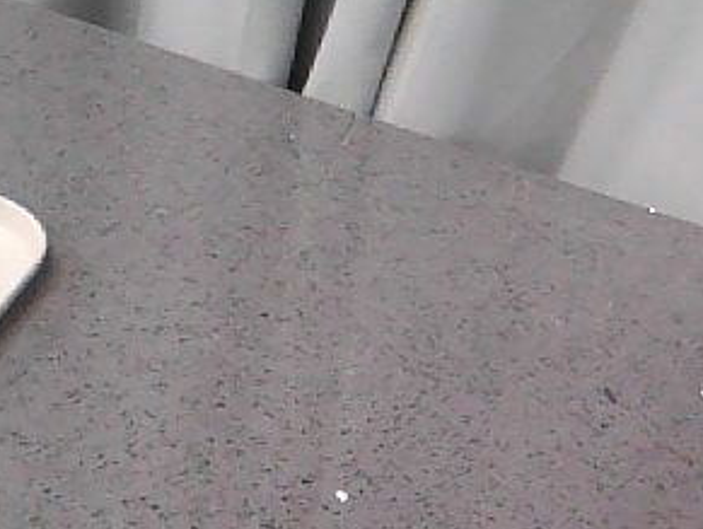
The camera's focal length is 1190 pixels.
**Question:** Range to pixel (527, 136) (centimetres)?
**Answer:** The camera is 72.0 cm from pixel (527, 136).

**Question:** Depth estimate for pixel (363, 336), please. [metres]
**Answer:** Roughly 0.533 m from the viewpoint.

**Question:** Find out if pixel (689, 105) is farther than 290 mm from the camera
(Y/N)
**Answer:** Y

